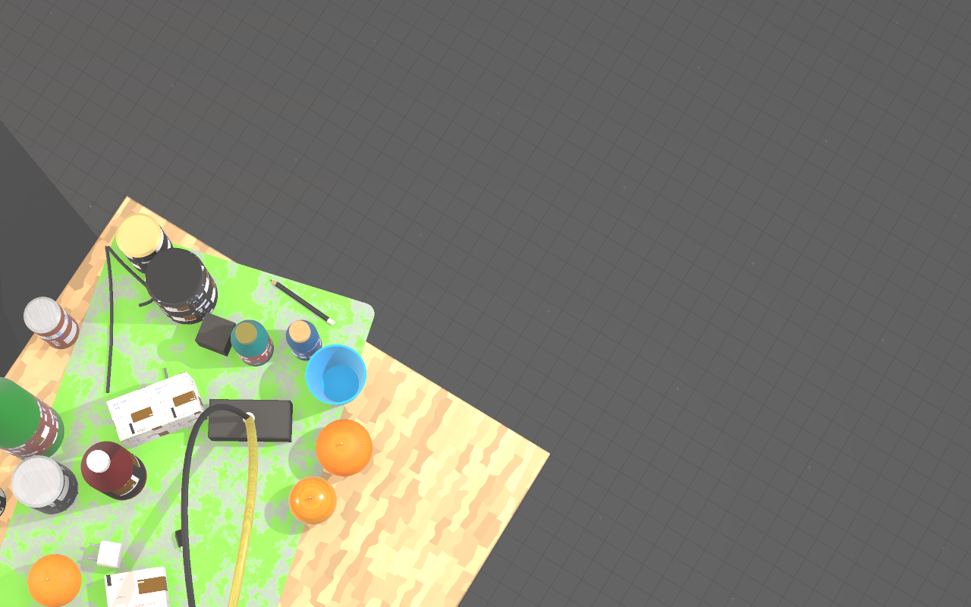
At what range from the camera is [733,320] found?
375.9cm

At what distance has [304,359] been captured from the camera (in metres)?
2.768

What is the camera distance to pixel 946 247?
3.792 metres

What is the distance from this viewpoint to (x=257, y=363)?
2754mm

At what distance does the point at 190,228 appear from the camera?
3793 millimetres

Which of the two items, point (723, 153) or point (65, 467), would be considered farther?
point (723, 153)

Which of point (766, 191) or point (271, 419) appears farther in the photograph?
point (766, 191)

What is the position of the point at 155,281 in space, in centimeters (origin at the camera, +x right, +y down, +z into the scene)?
(-46.8, -3.2, 265.6)

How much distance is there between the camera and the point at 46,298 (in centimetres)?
266.3

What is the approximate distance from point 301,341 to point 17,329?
43.31 inches

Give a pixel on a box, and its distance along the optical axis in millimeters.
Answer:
[156,410], 2683 millimeters

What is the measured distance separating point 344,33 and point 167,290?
4.431 ft

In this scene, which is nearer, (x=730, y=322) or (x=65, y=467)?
(x=65, y=467)

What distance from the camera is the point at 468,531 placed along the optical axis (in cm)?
273.1

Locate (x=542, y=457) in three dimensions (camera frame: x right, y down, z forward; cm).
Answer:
(8.4, 22.6, 275.3)

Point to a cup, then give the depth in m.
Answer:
(336,374), 2.772 m

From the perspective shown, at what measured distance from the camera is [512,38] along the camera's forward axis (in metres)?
3.879

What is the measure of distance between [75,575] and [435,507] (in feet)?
1.719

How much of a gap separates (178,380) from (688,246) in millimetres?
1409
